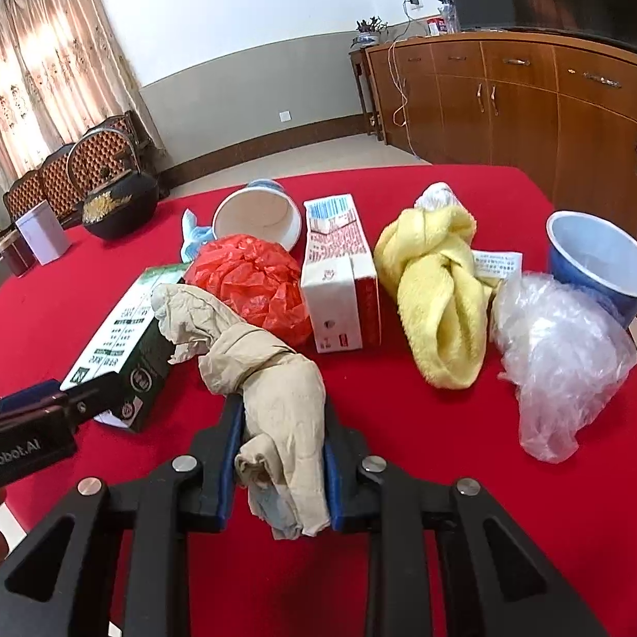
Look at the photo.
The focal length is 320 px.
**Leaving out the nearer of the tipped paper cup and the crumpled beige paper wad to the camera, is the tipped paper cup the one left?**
yes

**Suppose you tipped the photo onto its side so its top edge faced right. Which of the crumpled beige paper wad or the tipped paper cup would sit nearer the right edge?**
the tipped paper cup

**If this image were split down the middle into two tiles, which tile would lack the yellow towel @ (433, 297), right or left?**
left

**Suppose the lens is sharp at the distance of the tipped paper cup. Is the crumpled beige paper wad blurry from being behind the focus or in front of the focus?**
in front of the focus

